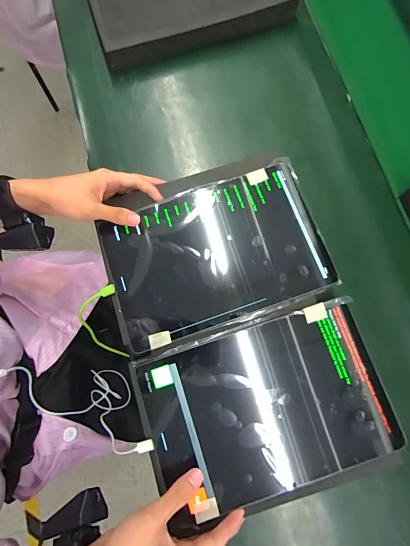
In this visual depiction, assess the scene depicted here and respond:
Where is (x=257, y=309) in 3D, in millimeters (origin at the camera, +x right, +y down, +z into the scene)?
(60, 42, 361)

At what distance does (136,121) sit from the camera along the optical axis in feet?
1.484

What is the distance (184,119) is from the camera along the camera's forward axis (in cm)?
45.5

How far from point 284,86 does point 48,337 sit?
51.7 cm

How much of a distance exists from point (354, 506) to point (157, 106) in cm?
57.1

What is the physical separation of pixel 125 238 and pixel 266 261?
0.575 ft

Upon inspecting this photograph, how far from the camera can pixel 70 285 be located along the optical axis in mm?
563

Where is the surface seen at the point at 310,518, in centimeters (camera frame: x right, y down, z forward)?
(11.7, 27.0, 35.5)

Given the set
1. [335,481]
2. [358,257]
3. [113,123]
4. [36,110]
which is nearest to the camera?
[335,481]

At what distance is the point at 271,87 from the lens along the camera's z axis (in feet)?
1.489

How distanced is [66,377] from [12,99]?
1366 mm

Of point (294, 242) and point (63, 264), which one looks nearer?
point (294, 242)

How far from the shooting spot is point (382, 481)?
36.5 centimetres

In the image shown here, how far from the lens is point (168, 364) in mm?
357

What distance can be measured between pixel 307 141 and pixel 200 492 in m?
0.455

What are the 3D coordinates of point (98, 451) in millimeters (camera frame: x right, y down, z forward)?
(-185, 310, 555)

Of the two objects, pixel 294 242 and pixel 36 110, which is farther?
pixel 36 110

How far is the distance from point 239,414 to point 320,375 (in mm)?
1211

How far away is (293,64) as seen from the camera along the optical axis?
454 mm

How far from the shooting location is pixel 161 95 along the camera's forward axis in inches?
18.13

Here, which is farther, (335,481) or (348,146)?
(348,146)

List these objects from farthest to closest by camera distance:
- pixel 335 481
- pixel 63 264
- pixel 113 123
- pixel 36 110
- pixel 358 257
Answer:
pixel 36 110 > pixel 63 264 > pixel 113 123 > pixel 358 257 > pixel 335 481

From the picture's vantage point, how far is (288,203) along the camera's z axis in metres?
0.386
